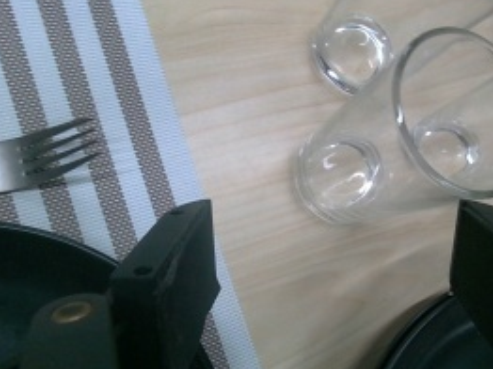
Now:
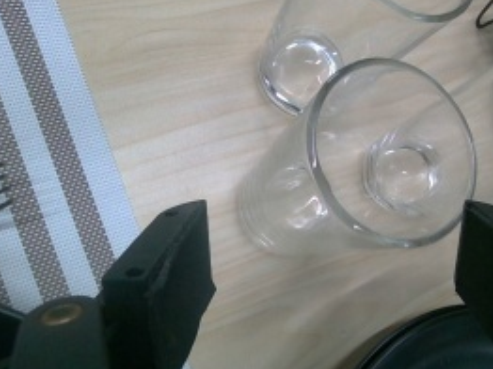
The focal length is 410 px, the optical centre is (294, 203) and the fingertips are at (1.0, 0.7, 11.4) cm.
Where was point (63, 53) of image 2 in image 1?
[137, 25]
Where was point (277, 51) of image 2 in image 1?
[329, 33]
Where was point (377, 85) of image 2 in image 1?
[437, 61]
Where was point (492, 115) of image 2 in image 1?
out of view
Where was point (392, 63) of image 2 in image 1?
[463, 32]
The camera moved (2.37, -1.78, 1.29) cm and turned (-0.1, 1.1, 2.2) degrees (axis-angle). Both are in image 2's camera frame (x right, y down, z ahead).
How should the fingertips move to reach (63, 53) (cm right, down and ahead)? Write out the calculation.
Match in image 1: (137, 25)
Lens distortion: small
With the camera's turn undone = (137, 25) rotated by (0.1, -1.1, -2.2) degrees = (121, 29)
Parallax in x = 121 - 63 = 58 px
Pixels from centre = 121 - 294 = -173 px
Depth = (focal length · move right - pixels from centre · move ahead) / parallax = (410 · 2.37 - (-173) · 1.29) / 58 = (971.7 - (-223.17)) / 58 = 1194.87 / 58 = 20.6 cm
Right of the camera = (x - centre x) · depth / focal length = (63 - 294) · 20.6 / 410 = -11.6 cm
Down from the camera = (y - centre y) · depth / focal length = (53 - 203) · 20.6 / 410 = -7.5 cm
Offset = (right, down, depth) - fingertips = (-11.6, -7.5, 20.6) - (1.0, 0.7, 11.4) = (-12.6, -8.2, 9.2) cm
Between the fingers? no
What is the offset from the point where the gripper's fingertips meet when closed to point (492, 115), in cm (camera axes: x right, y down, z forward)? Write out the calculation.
Match in image 1: out of view, so can't triangulate
Estimated depth ≈ 15.3 cm
Right of the camera = (x - centre x) · depth / focal length = (492 - 294) · 15.3 / 410 = 7.4 cm
Down from the camera = (y - centre y) · depth / focal length = (115 - 203) · 15.3 / 410 = -3.3 cm
Offset = (right, down, depth) - fingertips = (7.4, -3.3, 15.3) - (1.0, 0.7, 11.4) = (6.4, -4.0, 3.9) cm
Between the fingers? no
